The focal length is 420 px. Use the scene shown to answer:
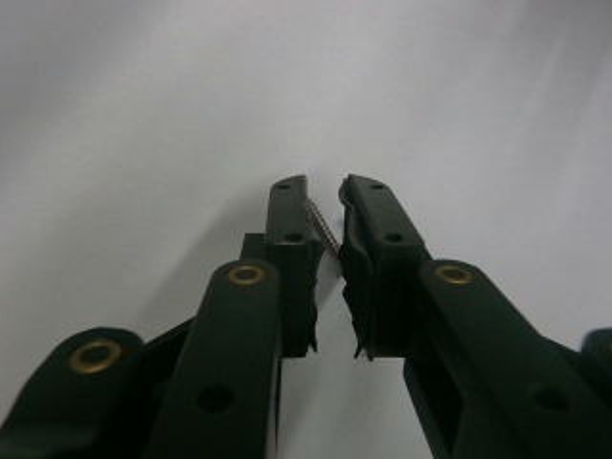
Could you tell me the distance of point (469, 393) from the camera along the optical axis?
0.056 meters

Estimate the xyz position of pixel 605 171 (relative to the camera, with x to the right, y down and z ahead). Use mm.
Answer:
(108, -21, 150)

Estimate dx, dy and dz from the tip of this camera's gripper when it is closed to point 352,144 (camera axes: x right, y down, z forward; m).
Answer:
(0.006, -0.032, 0.012)

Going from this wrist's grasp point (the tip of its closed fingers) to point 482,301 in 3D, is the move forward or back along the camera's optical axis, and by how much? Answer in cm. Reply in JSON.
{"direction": "back", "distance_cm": 4.5}

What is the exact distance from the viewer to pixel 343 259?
0.316 ft

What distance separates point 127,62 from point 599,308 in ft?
0.534

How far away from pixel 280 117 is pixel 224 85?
1.8 centimetres

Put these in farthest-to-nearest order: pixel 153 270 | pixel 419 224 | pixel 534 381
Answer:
pixel 419 224, pixel 153 270, pixel 534 381

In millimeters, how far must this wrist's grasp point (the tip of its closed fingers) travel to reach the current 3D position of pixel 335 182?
21

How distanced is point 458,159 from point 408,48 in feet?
0.135

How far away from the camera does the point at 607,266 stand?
0.140 metres

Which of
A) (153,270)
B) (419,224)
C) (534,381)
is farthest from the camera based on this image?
(419,224)

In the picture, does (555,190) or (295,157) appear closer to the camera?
(295,157)

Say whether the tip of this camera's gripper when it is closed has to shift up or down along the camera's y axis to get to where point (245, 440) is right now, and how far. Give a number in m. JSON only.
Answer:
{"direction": "down", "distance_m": 0.016}

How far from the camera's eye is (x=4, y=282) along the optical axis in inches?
3.62

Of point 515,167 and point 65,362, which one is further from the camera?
point 515,167

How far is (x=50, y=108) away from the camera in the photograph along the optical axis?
103mm

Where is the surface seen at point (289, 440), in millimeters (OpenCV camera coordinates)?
(-4, 51, 100)

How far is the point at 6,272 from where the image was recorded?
9.2 cm

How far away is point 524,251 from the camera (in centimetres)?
13.3

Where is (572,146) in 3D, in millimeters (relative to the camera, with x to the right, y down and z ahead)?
(95, -30, 149)

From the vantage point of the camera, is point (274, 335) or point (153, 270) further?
point (153, 270)

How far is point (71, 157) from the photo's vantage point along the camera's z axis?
102 millimetres

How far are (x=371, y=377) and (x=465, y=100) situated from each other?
0.313 ft

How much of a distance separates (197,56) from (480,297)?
9.8 cm

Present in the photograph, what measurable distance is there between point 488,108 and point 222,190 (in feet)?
0.313

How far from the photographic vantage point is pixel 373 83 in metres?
0.132
